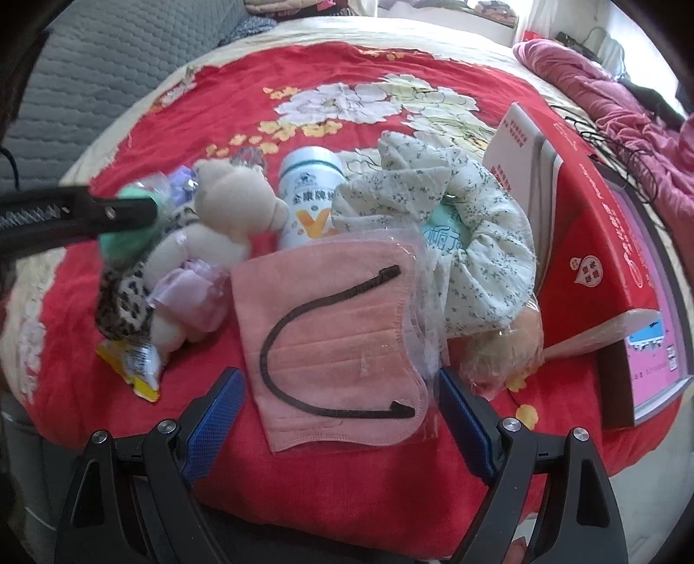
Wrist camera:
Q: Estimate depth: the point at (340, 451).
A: 0.113m.
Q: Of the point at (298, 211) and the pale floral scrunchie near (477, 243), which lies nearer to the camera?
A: The pale floral scrunchie near (477, 243).
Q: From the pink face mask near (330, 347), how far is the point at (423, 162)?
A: 0.090m.
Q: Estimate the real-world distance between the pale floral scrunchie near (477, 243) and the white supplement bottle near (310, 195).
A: 0.093m.
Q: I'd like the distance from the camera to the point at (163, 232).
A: 0.117m.
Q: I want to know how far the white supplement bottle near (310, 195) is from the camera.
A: 0.144m.
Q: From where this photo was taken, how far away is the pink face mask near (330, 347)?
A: 0.110m.
